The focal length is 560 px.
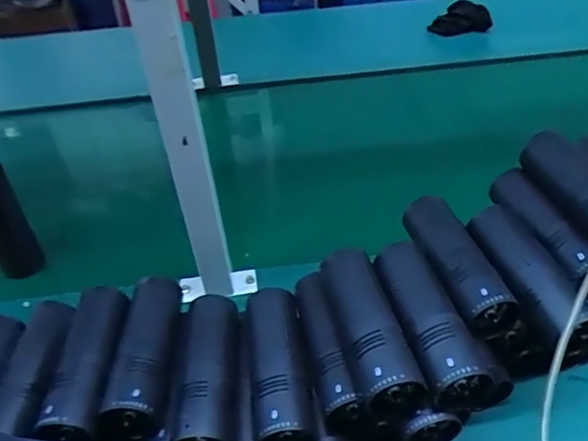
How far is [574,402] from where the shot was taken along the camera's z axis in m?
0.594

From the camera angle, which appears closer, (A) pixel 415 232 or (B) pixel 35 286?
(A) pixel 415 232

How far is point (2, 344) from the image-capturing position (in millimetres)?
668

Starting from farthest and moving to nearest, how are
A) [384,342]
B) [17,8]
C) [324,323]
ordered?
[17,8] → [324,323] → [384,342]

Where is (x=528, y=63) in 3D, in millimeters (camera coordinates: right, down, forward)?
(501, -335, 1197)

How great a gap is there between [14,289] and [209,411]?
1.350 ft

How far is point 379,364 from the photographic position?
0.478 m

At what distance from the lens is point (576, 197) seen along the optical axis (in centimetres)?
57.2

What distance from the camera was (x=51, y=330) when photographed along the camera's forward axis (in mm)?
648

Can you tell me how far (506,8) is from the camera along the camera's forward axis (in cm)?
132.1

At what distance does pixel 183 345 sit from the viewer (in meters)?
0.582

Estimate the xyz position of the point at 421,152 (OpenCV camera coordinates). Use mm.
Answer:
(211, -113, 931)

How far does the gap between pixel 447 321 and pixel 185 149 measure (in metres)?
0.298

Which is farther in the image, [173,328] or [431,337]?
[173,328]

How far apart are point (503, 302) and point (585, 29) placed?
1.101m

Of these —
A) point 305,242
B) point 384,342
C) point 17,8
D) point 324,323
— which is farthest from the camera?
point 17,8

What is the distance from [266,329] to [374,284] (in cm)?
14.1

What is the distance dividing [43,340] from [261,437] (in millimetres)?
302

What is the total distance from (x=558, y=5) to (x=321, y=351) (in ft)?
3.866

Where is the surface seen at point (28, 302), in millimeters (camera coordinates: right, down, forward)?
(-342, 106, 734)

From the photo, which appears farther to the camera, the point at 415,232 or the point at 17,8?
the point at 17,8

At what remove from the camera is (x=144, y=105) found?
43.21 inches

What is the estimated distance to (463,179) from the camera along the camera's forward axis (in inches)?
38.87
